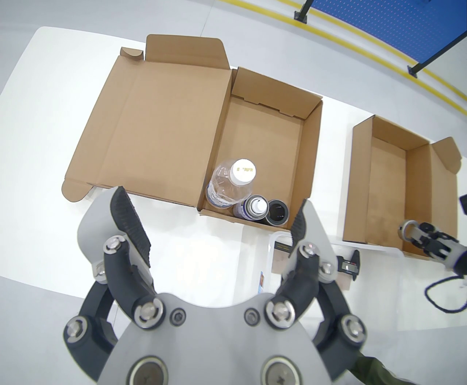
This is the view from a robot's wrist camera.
**Question:** Is the white cap at (242, 170) narrow enough for a parallel gripper with a 6 cm stroke?
**Answer:** yes

**Question:** Hey, the place where the spray can at (253, 209) is: how would the white cap at (242, 170) have to move to get there, in the camera's left/right, up/down and forward/back? Round it.
**Answer:** 3 cm to the right, then 5 cm down, then 9 cm forward

